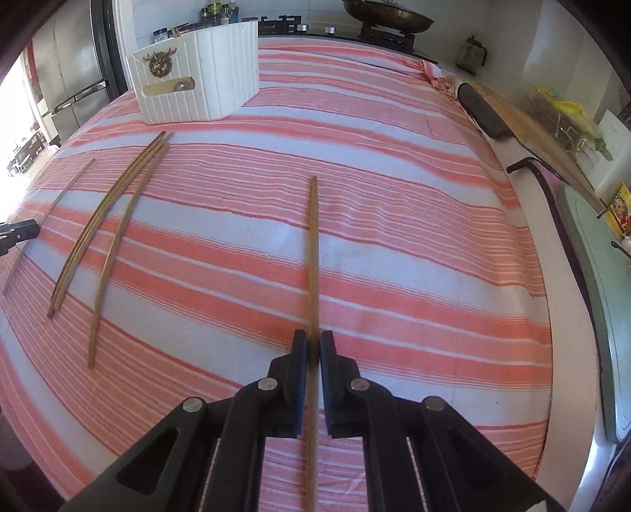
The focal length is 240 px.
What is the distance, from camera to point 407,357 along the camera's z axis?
0.417 ft

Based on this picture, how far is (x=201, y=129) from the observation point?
0.747 feet

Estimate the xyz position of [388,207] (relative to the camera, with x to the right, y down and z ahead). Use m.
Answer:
(0.061, -0.052, 0.180)

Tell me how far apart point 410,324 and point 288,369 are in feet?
0.291

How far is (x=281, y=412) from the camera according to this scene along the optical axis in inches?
2.51

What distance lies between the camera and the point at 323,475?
0.093m

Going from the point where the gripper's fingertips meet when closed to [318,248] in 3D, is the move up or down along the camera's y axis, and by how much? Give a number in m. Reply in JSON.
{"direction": "up", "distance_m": 0.052}

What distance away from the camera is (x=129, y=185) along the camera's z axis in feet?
0.591

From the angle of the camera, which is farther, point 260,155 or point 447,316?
point 260,155

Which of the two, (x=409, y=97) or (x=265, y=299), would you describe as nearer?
(x=265, y=299)

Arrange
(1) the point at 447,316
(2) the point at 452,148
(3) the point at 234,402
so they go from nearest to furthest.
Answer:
(3) the point at 234,402 → (1) the point at 447,316 → (2) the point at 452,148

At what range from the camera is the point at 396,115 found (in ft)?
0.868

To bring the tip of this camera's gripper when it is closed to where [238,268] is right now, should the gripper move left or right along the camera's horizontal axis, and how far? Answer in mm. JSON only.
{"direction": "left", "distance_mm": 47}

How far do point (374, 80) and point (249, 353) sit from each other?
19.66 inches

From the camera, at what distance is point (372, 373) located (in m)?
0.122

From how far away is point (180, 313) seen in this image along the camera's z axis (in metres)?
0.130

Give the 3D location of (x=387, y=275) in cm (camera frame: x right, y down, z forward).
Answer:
(4.9, 0.2, 15.1)

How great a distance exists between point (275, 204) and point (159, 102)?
0.249m

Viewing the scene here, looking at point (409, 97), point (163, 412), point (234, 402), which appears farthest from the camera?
point (409, 97)

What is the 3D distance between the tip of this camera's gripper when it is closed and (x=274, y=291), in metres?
0.036

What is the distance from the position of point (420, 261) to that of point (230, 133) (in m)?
0.227

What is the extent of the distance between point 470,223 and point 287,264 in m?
0.164

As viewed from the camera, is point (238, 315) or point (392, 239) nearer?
point (238, 315)

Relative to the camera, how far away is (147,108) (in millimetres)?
219

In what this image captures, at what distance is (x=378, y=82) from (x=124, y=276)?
0.502 metres

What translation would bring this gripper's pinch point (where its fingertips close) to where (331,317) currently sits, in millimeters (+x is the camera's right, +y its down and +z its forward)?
(10, -11, 8)

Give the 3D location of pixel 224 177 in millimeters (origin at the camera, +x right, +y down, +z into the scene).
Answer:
(-75, -82, 188)
